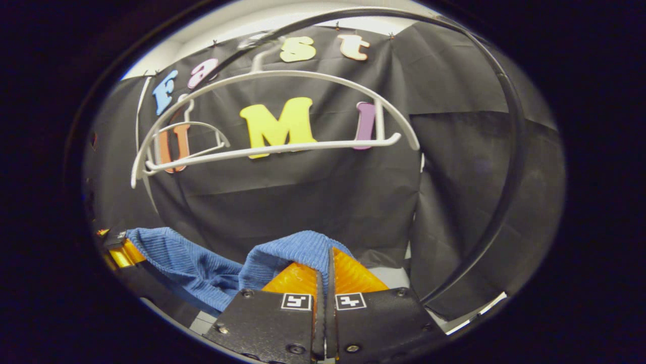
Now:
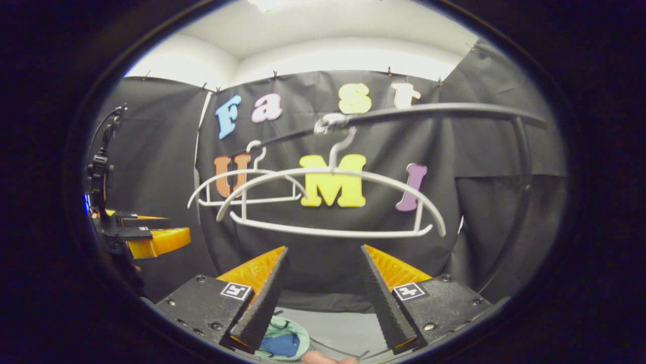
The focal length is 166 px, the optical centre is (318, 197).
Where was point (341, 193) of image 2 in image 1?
[290, 138]
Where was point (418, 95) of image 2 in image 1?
[366, 44]
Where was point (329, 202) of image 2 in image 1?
[278, 150]
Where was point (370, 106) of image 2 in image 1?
[314, 54]
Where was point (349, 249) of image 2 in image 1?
[309, 200]
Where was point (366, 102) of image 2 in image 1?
[310, 51]
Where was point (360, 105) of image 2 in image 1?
[303, 53]
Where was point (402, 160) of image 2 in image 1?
[351, 100]
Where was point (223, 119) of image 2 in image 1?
[160, 95]
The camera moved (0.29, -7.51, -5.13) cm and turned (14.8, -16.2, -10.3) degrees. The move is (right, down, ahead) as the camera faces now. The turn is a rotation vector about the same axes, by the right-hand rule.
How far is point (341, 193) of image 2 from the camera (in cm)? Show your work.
Same point in image 1: (290, 138)
Lens distortion: too large to triangulate
Estimated depth: about 83.2 cm
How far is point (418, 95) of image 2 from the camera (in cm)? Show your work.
Same point in image 1: (366, 44)
Lens distortion: too large to triangulate
Estimated depth: about 56.6 cm
